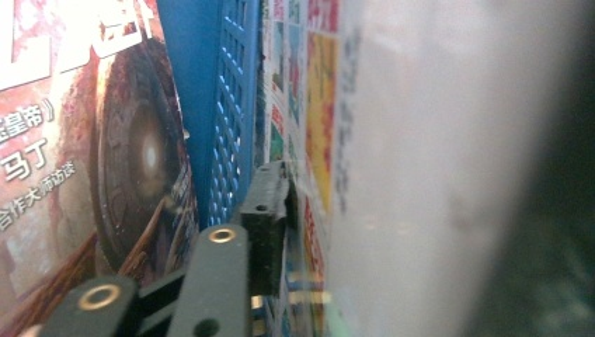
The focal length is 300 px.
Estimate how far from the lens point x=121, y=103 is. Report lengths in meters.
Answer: approx. 0.12m
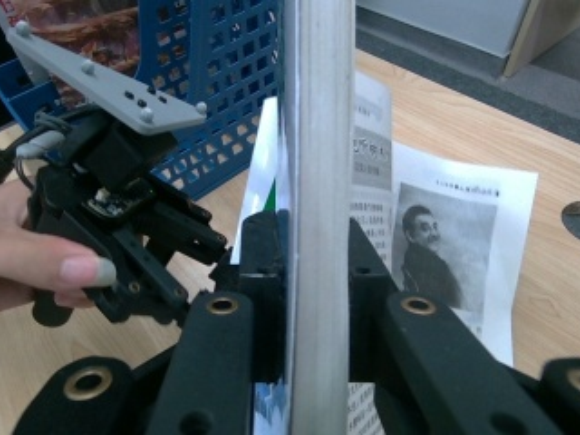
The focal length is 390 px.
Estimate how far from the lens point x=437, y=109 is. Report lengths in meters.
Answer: approx. 0.45m
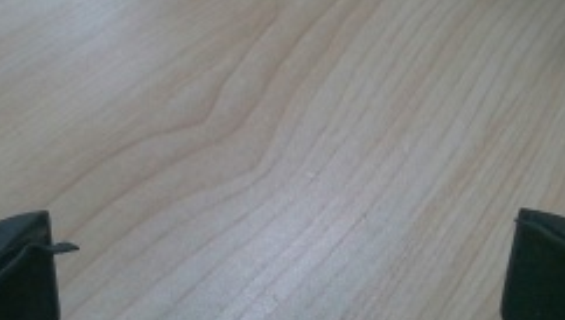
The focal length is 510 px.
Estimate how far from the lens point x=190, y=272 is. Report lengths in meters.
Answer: approx. 0.13m
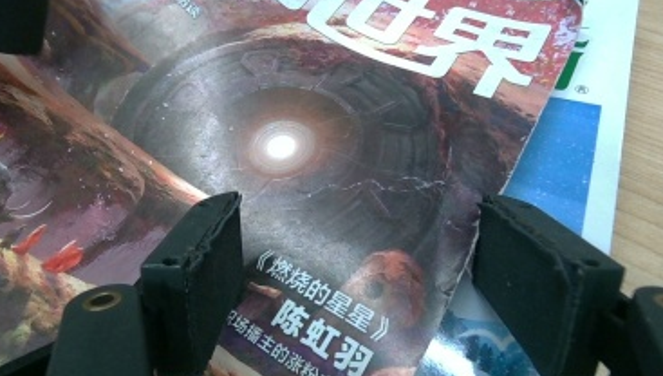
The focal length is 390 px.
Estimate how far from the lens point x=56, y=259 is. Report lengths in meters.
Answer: approx. 0.10m
